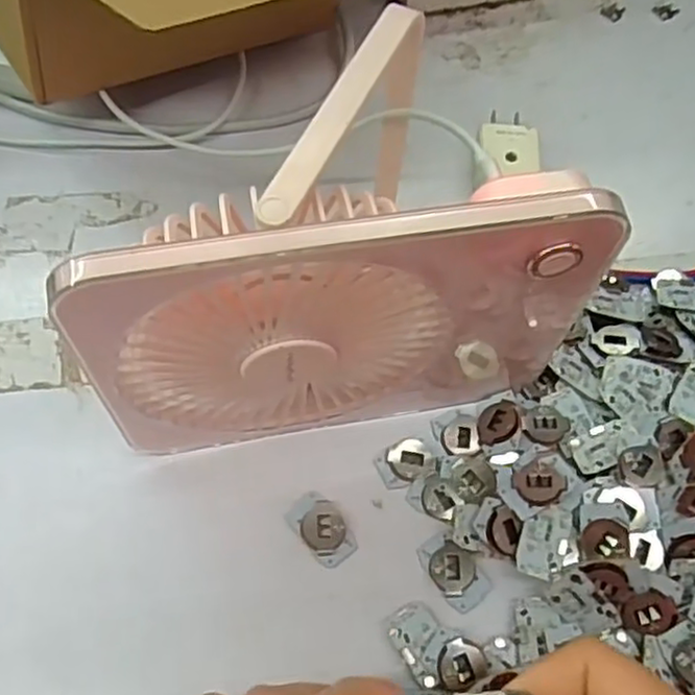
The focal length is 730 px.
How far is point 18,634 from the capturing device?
0.277 meters

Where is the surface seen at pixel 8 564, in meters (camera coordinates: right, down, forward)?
(-0.134, 0.086, 0.288)

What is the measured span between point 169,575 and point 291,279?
134 millimetres

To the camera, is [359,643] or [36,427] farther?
[36,427]

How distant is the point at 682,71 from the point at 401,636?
1.210 feet

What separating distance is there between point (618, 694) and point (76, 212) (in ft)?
1.041

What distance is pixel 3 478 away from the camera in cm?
30.0

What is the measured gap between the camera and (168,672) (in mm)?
279

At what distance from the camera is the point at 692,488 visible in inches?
11.38

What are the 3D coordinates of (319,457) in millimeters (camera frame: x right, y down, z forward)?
(-12, 47, 312)

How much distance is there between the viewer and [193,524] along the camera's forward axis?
0.992 ft

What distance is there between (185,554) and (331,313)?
4.76 inches

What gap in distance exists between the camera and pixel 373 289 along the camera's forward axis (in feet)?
0.853

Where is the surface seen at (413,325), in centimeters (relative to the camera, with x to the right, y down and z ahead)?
(2.5, -0.8, 27.2)

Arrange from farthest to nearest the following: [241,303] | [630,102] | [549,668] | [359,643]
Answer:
1. [630,102]
2. [359,643]
3. [241,303]
4. [549,668]

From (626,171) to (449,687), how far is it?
0.282 metres

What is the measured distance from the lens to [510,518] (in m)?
0.294

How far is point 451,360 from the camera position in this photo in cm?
32.8

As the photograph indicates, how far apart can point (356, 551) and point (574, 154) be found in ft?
0.817

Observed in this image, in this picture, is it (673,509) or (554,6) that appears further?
(554,6)

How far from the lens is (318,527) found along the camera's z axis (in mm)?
297

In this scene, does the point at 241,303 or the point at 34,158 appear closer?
the point at 241,303

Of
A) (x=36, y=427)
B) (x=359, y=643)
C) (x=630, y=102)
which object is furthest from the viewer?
(x=630, y=102)
